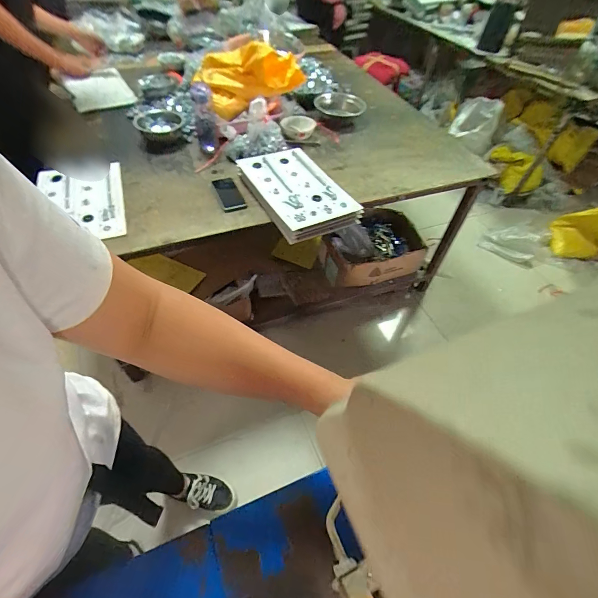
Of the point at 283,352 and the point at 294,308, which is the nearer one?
the point at 283,352

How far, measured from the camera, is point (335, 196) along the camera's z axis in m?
1.079

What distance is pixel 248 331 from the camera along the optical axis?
37.6cm

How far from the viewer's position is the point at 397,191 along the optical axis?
4.165ft

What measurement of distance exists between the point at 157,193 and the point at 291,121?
0.622 metres

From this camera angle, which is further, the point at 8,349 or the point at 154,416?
the point at 154,416

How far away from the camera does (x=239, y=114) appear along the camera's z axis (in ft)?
4.796

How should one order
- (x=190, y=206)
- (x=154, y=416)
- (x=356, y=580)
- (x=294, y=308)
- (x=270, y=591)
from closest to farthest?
1. (x=356, y=580)
2. (x=270, y=591)
3. (x=190, y=206)
4. (x=154, y=416)
5. (x=294, y=308)

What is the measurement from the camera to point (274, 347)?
0.369 m

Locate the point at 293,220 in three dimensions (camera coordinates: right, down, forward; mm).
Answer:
(-15, -233, 1012)

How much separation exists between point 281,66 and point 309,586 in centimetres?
147.5

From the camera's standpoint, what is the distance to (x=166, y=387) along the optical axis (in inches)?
56.55

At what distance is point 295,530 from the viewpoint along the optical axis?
0.381 m

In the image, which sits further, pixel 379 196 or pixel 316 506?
pixel 379 196

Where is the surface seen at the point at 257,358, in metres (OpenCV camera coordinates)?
(-0.044, 0.063, 0.359)

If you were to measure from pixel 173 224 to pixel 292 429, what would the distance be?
88.1 cm

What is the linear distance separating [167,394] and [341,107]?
1483 mm

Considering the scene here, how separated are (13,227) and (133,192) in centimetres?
115.2

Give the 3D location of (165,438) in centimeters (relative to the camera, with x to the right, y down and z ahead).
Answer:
(-54.2, 56.8, 138.3)

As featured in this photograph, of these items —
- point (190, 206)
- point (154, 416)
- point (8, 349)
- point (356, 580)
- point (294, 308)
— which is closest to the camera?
point (8, 349)

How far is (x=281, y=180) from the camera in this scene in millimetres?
1139

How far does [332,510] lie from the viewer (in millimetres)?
353

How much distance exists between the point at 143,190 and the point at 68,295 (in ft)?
3.695
